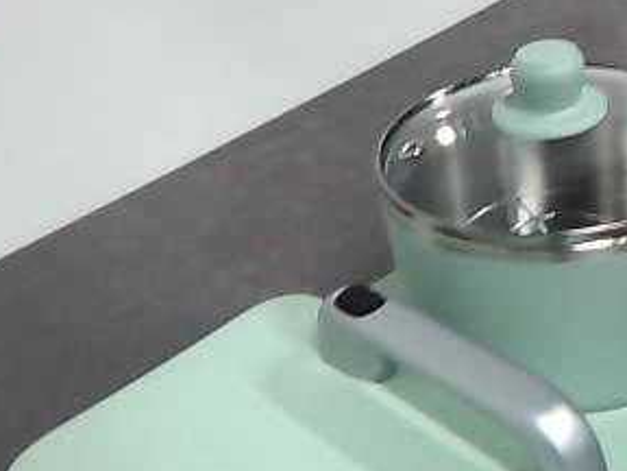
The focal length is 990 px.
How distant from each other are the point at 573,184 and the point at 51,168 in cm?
43.7

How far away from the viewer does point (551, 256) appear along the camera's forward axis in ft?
1.22

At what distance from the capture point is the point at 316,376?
16.63 inches

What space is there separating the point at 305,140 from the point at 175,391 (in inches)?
15.88

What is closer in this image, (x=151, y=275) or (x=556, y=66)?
(x=556, y=66)

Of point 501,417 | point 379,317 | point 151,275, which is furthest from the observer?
point 151,275

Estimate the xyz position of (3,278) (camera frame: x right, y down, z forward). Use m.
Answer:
(-0.216, 0.031, 0.718)

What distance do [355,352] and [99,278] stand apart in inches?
13.08

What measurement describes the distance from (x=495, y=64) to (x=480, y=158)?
0.41m

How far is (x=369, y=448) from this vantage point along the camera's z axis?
379 millimetres

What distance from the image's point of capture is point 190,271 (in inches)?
26.60

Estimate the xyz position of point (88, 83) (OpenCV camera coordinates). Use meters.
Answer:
(-0.161, -0.108, 0.745)

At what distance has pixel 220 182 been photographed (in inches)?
30.58

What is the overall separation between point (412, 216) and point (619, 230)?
85 millimetres

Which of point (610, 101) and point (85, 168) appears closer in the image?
point (610, 101)

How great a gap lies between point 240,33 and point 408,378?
1.547 ft

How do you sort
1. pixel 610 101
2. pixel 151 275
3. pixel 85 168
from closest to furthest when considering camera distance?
pixel 610 101 → pixel 151 275 → pixel 85 168

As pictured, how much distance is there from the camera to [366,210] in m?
0.70

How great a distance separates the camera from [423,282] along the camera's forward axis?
1.375 ft

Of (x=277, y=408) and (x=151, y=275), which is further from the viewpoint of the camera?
(x=151, y=275)

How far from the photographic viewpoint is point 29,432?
22.37 inches

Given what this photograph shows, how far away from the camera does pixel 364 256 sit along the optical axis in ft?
2.14

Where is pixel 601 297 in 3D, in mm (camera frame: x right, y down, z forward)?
(113, 24, 379)
